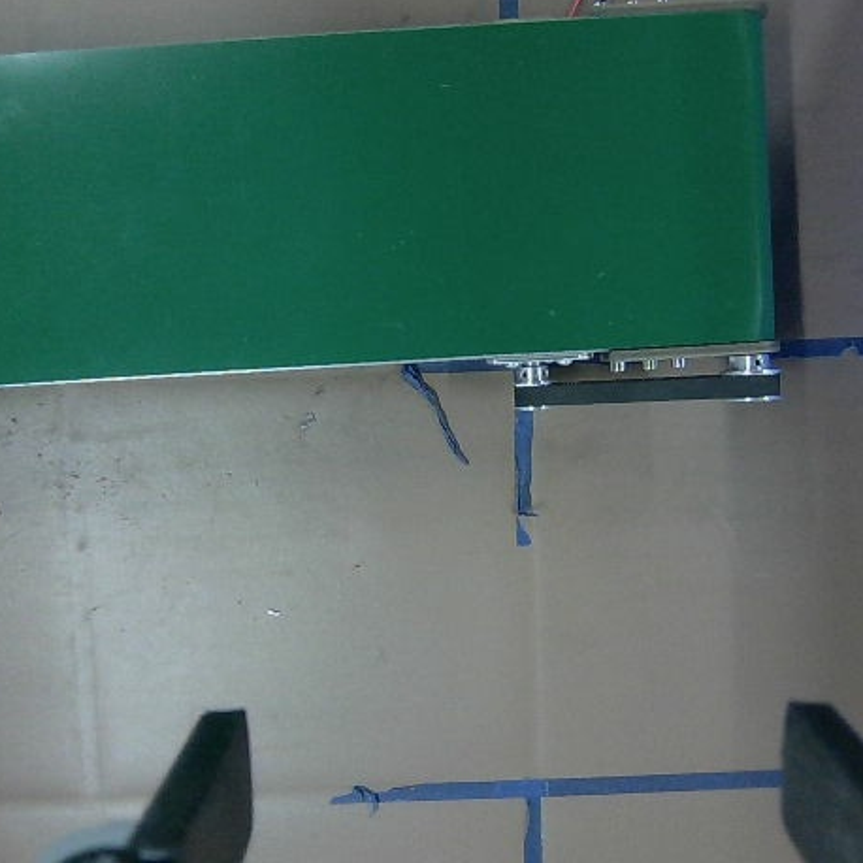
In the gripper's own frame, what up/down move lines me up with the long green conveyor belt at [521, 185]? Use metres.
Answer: Shift 0.133 metres up.
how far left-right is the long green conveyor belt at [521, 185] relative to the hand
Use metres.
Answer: My estimate is 0.021 metres right.
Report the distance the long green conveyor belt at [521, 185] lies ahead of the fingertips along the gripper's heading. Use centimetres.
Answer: Around 25.6 centimetres forward.
